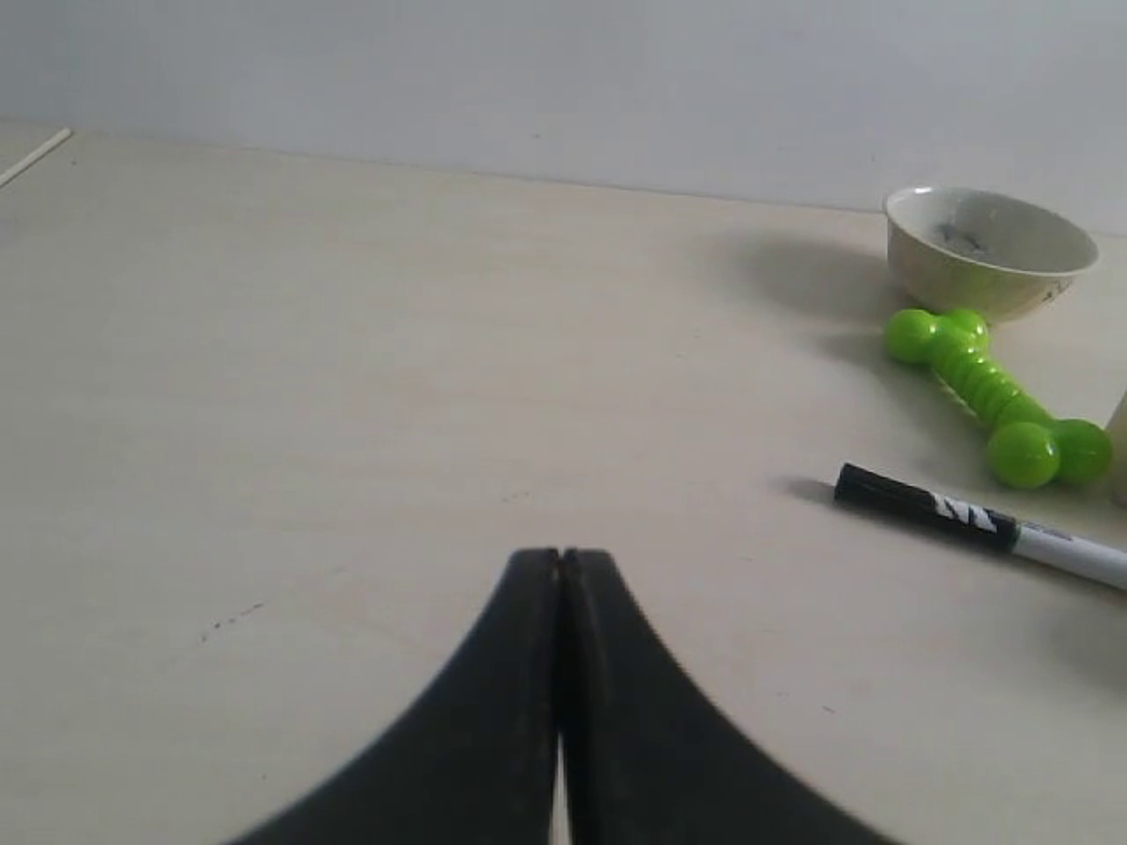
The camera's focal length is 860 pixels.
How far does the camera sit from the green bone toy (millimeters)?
403 mm
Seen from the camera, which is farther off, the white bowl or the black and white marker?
the white bowl
